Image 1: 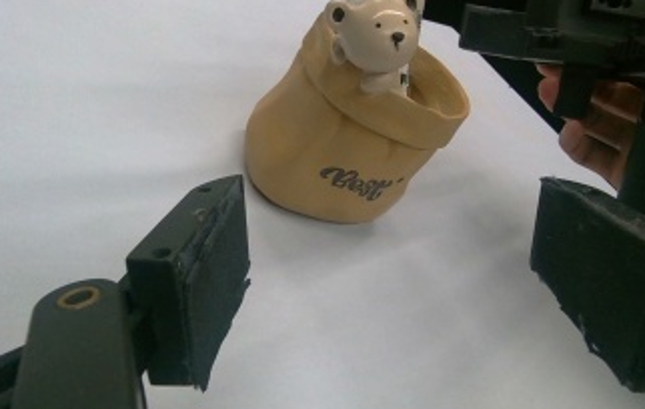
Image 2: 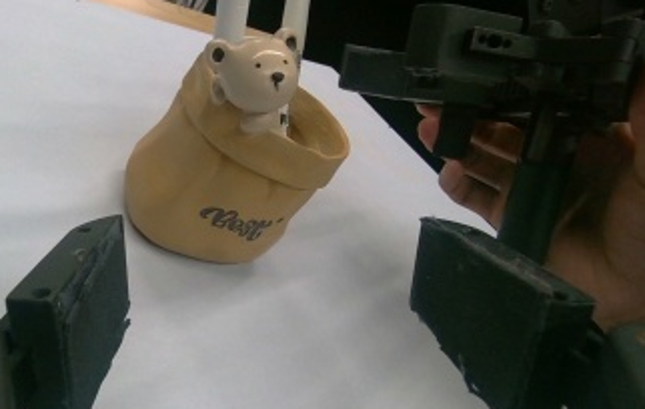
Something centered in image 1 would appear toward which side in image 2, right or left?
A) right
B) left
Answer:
B
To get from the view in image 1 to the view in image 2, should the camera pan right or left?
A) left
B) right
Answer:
B
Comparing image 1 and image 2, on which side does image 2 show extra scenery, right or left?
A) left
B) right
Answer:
B
